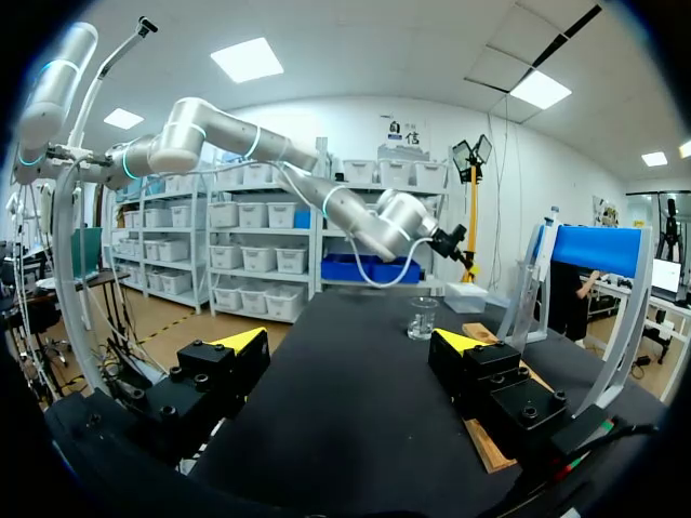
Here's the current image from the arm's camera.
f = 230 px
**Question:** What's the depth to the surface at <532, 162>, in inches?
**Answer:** approximately 83.0 inches

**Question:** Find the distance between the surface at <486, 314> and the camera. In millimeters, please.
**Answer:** approximately 576 millimeters

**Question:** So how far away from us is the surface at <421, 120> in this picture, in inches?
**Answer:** approximately 86.9 inches

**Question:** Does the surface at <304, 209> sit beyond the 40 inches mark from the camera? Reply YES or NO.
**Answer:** YES

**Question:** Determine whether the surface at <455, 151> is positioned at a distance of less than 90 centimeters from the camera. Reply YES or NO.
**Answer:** NO

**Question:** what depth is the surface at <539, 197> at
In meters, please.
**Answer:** approximately 2.161 meters

